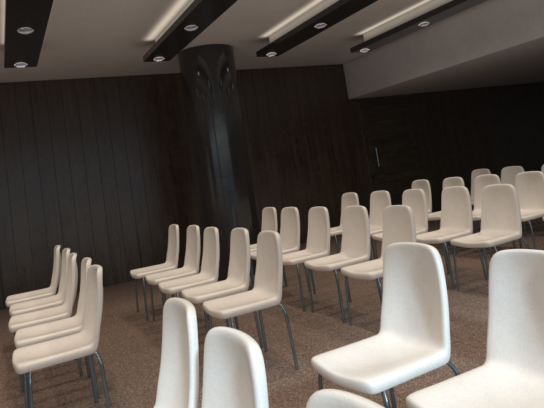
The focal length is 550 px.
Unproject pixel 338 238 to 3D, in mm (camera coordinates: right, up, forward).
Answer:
(1150, -585, 9664)

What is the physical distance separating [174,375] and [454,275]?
4224mm

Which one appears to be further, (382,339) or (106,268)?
(106,268)

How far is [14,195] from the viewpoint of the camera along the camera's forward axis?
7.74m

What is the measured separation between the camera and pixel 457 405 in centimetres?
196

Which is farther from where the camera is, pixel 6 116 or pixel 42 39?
pixel 6 116

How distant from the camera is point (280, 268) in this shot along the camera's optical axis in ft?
12.6

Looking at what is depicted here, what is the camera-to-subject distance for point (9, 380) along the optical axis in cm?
453

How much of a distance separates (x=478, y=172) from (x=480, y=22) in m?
2.27

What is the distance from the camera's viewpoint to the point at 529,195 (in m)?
6.23

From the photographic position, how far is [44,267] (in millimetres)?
7927

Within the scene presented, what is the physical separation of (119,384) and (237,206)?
3557 millimetres

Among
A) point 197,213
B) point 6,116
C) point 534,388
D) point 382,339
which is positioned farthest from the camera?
point 197,213

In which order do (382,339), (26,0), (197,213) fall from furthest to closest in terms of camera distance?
1. (197,213)
2. (26,0)
3. (382,339)

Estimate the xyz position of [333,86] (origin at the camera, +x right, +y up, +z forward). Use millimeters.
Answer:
(1158, 2205, 10152)

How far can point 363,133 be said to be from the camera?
1043 cm

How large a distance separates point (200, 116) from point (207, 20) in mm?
2092

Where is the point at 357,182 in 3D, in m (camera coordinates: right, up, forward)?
(1.60, 0.42, 10.35)

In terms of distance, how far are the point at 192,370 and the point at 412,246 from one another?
1200mm

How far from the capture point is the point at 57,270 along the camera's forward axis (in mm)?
5466

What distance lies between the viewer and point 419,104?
11.1 meters

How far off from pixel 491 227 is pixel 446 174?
6.37 metres

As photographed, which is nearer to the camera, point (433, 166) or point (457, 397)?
point (457, 397)
